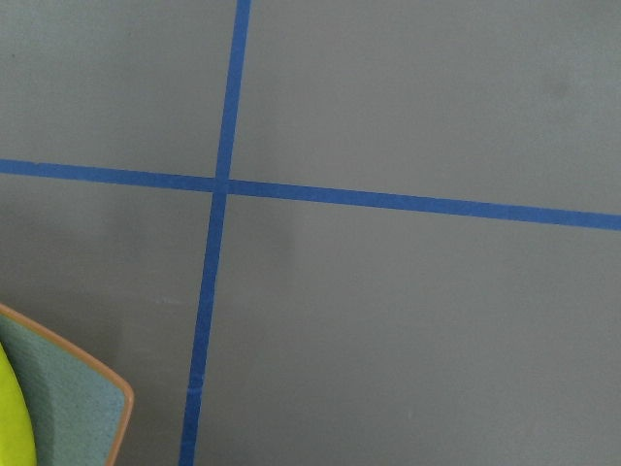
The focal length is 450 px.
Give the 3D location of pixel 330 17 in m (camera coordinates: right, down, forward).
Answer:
(0.014, -0.153, 0.318)

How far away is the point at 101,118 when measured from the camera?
0.319 metres

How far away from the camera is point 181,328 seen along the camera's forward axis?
0.302m

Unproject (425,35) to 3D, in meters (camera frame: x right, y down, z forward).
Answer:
(0.080, -0.139, 0.313)

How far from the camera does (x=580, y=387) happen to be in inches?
11.28

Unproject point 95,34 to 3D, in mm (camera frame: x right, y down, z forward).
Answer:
(-156, -145, 326)

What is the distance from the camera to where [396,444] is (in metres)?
0.289

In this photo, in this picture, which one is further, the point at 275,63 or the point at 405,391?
the point at 275,63

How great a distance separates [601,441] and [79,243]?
0.367 metres

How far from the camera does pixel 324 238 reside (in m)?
0.304

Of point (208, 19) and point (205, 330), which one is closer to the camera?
point (205, 330)

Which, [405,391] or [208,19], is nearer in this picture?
[405,391]

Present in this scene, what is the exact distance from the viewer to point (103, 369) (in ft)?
0.777

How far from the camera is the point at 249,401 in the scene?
29.5 centimetres

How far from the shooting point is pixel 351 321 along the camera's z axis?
0.976 ft

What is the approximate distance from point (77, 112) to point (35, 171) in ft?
0.168

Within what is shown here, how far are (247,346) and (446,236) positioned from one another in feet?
0.495

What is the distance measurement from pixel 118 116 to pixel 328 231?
169 mm

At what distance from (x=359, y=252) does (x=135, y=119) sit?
18.3cm

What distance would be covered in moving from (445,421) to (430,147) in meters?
0.180

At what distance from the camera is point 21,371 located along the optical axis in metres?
0.259
